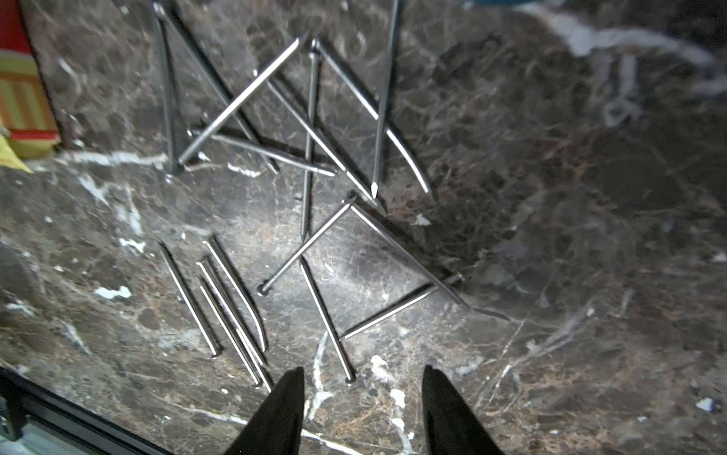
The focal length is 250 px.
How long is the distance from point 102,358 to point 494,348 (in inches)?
10.86

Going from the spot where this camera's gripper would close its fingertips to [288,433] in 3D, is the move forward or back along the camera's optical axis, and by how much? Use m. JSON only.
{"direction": "back", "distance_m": 0.019}

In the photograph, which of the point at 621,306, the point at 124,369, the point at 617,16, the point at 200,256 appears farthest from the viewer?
the point at 124,369

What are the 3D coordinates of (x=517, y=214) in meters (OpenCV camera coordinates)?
(0.065, -0.007, 0.105)

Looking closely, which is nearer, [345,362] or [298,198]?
[298,198]

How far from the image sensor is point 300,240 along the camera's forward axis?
129 mm

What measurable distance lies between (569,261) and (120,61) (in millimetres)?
217

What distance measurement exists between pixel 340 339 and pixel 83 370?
8.93 inches

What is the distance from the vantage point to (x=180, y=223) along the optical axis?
0.460 ft

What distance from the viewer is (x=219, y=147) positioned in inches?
4.79

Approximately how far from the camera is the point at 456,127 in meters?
0.099

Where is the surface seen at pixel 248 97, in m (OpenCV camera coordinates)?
(-0.048, -0.055, 0.109)

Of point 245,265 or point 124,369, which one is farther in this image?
point 124,369

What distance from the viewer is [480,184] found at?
4.11 inches

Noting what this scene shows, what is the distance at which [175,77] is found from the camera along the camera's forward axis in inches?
4.54

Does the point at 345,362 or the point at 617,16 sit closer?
the point at 617,16

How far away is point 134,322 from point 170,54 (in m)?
0.160

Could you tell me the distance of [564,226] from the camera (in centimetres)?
10.3

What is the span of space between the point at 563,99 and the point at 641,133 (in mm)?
28

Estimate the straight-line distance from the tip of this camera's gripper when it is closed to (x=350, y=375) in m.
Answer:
0.060

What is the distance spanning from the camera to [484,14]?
8.7 centimetres

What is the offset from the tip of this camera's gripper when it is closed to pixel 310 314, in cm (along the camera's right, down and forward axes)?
(-2.8, -0.9, 4.7)

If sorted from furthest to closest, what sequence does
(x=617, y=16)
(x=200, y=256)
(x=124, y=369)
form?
(x=124, y=369) → (x=200, y=256) → (x=617, y=16)

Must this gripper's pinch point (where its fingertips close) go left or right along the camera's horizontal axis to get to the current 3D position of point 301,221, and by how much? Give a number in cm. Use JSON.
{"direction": "left", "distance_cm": 2.9}

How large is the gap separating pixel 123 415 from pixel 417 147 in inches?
11.99

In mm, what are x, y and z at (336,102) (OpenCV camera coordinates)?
(-10, -50, 105)

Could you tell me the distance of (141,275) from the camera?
159 millimetres
